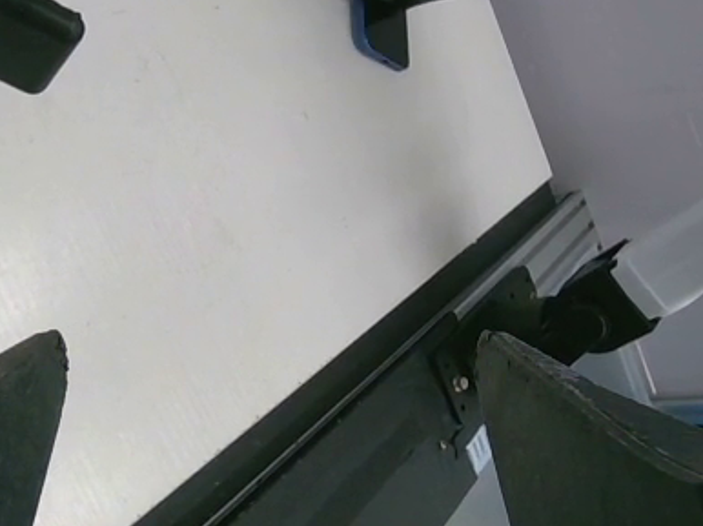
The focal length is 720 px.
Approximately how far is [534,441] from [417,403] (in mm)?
462

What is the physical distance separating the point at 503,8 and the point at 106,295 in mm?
648

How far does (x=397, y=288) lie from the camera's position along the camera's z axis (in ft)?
1.926

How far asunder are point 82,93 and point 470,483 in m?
0.432

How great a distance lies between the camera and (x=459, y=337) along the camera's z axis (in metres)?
0.623

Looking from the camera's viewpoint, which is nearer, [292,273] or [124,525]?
[124,525]

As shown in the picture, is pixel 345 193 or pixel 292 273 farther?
pixel 345 193

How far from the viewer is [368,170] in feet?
1.919

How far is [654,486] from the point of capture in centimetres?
8.1

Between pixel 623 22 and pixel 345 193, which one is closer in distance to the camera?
pixel 345 193

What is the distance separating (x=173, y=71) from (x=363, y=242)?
0.650 ft

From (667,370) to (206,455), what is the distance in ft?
2.282

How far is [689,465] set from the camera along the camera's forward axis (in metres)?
0.082

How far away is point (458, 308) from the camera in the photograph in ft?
2.116

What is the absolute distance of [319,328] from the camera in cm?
50.9

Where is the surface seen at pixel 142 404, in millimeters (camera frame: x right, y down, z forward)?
(-117, 80, 390)

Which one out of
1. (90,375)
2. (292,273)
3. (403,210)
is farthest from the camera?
(403,210)

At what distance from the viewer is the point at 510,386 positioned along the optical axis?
13.0cm

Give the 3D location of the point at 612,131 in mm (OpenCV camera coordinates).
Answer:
(296, -150, 848)

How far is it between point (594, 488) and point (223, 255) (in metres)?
0.376

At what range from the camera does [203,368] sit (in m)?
0.426

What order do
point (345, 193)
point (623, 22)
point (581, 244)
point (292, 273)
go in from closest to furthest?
point (292, 273), point (345, 193), point (623, 22), point (581, 244)

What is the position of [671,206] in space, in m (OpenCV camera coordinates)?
(0.360, -0.064, 0.847)
